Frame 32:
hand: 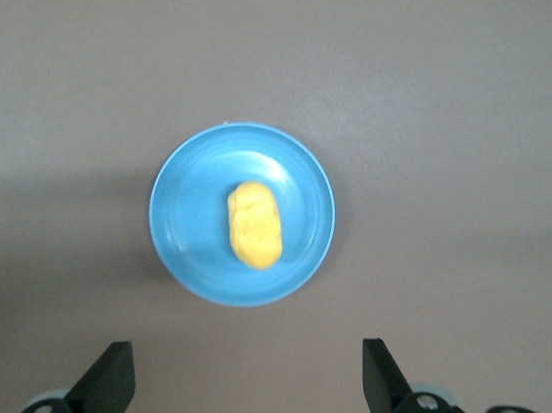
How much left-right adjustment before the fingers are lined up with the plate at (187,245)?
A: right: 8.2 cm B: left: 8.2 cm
B
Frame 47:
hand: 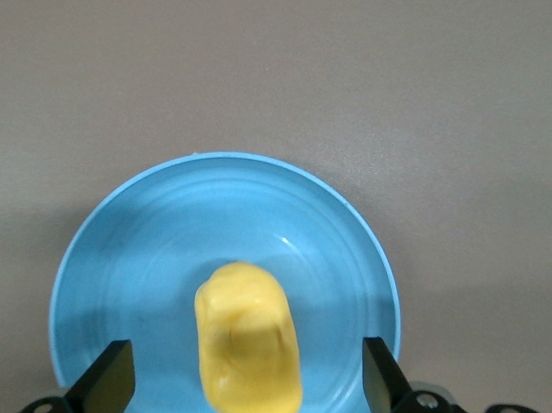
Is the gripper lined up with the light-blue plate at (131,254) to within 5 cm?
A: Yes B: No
B
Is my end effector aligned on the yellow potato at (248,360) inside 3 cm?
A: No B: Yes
B
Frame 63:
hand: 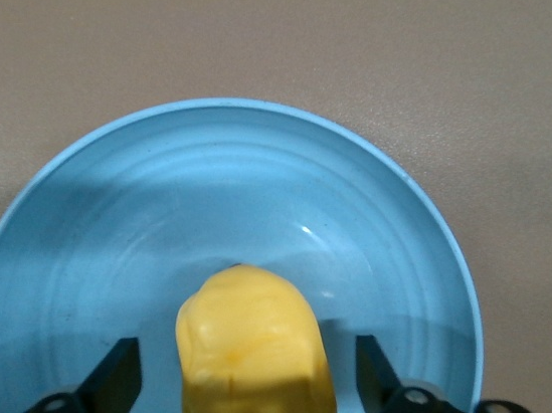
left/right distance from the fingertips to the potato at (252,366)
right: 0.4 cm
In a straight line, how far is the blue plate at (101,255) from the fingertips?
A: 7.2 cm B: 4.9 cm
A
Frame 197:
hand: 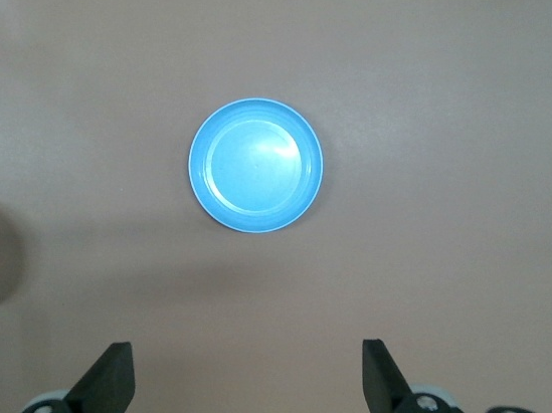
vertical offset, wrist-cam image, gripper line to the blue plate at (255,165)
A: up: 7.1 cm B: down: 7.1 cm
A
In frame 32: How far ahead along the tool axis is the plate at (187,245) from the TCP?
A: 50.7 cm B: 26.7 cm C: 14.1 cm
B
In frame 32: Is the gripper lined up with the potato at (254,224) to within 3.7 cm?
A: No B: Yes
B
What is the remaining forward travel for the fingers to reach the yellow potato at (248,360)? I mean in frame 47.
2.0 cm
